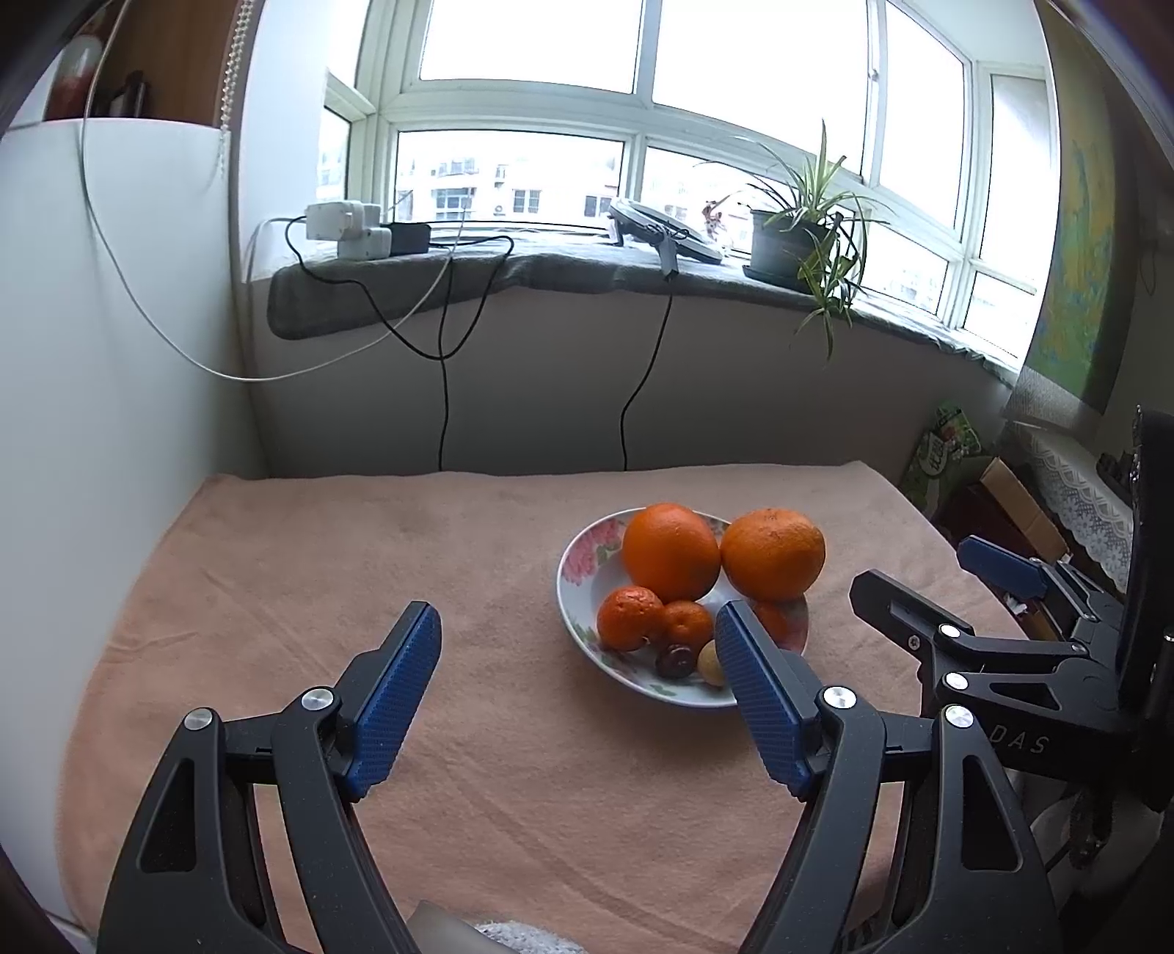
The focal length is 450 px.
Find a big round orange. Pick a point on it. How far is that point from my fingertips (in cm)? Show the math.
Where the fingertips would meet: at (577, 605), depth ≈ 13.1 cm
Big round orange: at (670, 551), depth ≈ 28.2 cm
Ahead = object depth − fingertip depth = 28.2 − 13.1 = 15.1 cm
Right of the fingertips ≈ 5.9 cm
Down from the fingertips ≈ 0.6 cm
Distance = √(ahead² + right² + down²) = √(15.1² + 5.9² + 0.6²) = 16.2 cm
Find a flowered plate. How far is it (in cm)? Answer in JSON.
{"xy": [593, 571], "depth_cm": 31.3}
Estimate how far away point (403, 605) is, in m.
0.291
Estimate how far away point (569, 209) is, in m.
1.113
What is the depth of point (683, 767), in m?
0.210
